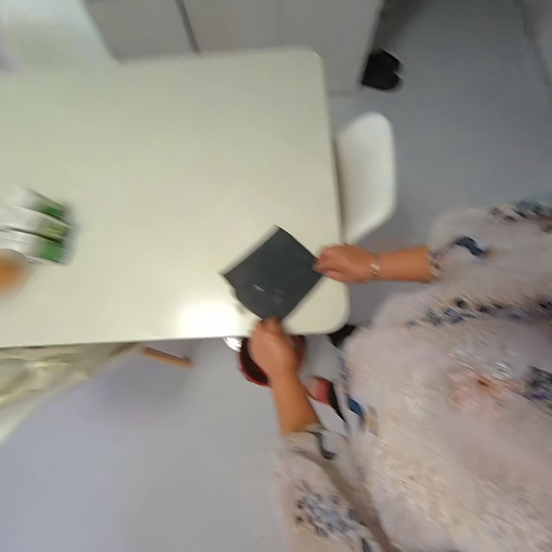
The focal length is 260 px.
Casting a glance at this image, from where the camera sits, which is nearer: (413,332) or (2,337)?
(413,332)

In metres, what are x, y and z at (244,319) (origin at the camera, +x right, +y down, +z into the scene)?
(-0.069, 0.097, 0.588)

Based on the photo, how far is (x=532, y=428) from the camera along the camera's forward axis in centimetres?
16.4

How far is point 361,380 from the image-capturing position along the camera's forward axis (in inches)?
11.66

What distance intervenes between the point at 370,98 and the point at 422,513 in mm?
1940

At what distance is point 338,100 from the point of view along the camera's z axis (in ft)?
5.224

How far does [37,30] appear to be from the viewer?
870mm

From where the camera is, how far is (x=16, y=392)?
25.63 inches

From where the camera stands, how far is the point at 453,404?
20.4cm

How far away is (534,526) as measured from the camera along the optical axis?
0.437 feet

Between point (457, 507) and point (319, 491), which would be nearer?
point (457, 507)

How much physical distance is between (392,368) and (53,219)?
0.744 metres

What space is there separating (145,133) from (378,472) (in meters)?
0.848

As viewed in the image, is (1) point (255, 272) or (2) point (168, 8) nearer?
(1) point (255, 272)

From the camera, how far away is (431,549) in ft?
0.554

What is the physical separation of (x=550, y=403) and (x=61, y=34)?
1410 millimetres

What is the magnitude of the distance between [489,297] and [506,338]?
0.169ft

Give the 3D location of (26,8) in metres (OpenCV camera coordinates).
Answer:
(-0.791, -0.847, 0.837)

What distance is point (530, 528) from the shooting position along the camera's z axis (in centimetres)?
13.4

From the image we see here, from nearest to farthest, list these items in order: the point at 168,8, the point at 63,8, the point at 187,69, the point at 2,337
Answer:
the point at 2,337 < the point at 187,69 < the point at 63,8 < the point at 168,8

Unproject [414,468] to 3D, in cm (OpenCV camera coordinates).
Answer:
(10.3, 14.3, 19.6)

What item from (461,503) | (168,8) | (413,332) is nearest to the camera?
(461,503)
